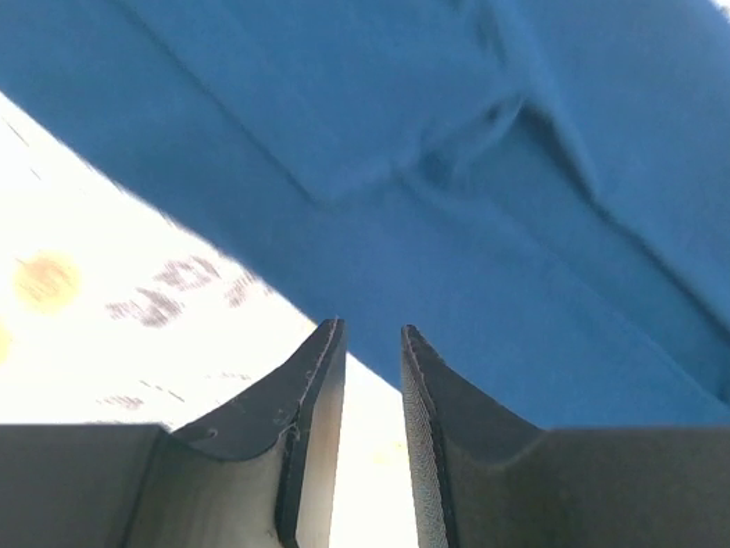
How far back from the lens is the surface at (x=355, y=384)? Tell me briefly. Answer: Somewhere near 238 mm.
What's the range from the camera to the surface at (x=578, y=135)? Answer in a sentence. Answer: I'd estimate 228 mm.
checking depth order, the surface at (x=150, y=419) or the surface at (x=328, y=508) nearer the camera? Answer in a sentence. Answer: The surface at (x=328, y=508) is nearer.
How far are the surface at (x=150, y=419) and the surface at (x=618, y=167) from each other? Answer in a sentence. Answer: My estimate is 226 mm.
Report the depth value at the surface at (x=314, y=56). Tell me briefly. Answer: Approximately 201 mm.
